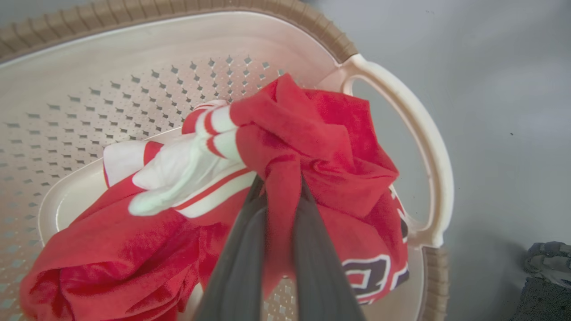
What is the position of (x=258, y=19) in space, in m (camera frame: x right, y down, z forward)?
(-0.015, -0.081, 0.131)

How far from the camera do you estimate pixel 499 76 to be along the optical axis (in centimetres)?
35.5

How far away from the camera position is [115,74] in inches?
5.32

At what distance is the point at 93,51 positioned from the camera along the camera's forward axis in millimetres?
114

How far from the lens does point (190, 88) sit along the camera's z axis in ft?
0.591

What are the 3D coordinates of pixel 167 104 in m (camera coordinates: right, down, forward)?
(-0.101, -0.043, 0.189)

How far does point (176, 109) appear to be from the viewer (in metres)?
0.202

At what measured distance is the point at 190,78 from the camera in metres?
0.168

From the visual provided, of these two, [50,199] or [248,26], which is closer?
[248,26]

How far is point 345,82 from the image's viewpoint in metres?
0.151

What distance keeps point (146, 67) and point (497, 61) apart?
51.0cm

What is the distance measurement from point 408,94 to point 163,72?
15.9 cm

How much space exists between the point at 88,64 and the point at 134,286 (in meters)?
0.142

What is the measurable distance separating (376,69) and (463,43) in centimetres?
34.5

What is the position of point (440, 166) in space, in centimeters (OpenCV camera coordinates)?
(8.7, 0.7, 12.2)

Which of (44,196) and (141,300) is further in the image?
(44,196)

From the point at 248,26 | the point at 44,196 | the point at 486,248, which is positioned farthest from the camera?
the point at 486,248

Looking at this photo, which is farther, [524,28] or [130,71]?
[524,28]

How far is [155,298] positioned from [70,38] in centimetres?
17.1

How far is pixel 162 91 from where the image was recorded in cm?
16.9

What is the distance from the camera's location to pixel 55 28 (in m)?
0.094

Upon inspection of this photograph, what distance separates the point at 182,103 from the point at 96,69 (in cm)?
7.4

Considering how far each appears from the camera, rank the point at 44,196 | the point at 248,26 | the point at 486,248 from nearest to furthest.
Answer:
the point at 248,26, the point at 44,196, the point at 486,248
